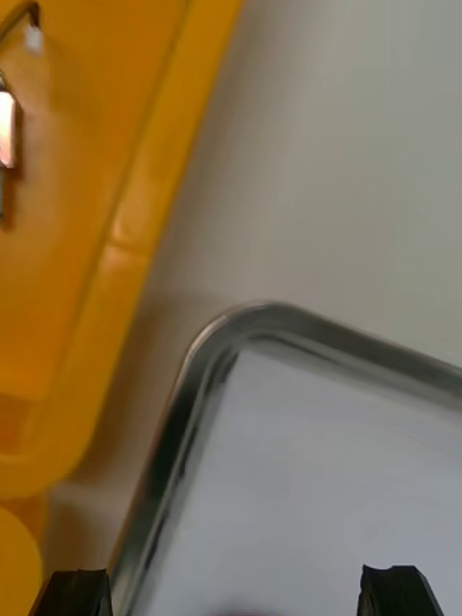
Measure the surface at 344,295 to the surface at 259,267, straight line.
45 mm.

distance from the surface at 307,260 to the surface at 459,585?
192 mm.

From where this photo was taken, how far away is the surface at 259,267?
266 mm.

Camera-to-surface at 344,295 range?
275 mm.

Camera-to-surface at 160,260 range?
257 mm.

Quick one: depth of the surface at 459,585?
288 mm.

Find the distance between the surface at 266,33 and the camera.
266 mm.

